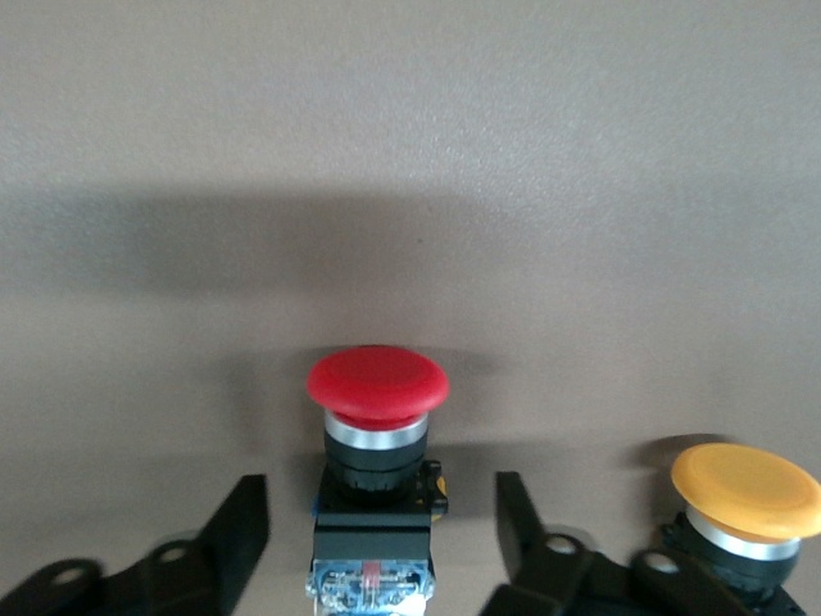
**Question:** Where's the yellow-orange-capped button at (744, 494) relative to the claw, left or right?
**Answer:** right

